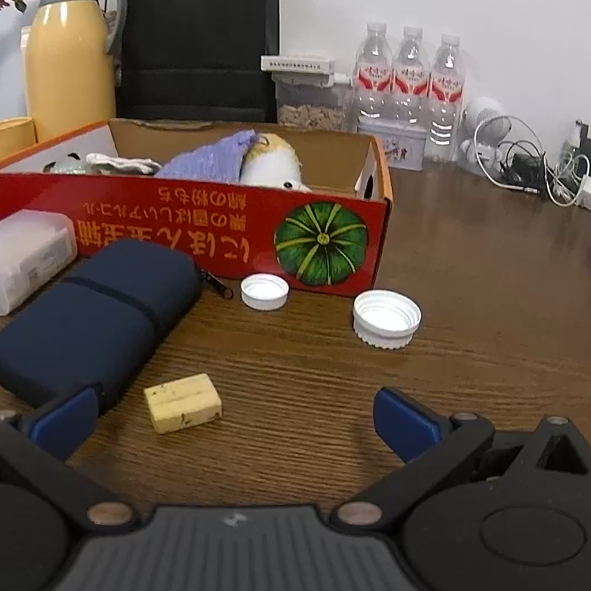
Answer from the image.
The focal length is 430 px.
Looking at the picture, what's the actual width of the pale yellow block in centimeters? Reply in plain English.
My estimate is 2 cm.
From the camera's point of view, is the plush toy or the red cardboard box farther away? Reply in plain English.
The plush toy, by depth.
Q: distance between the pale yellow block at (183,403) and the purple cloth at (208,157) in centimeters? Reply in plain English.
25 cm
